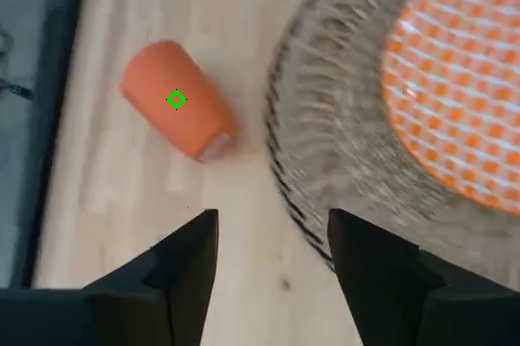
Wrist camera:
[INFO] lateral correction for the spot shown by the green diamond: 71 mm to the left
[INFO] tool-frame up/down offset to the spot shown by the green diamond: 16 mm up
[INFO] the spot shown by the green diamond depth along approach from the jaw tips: 194 mm
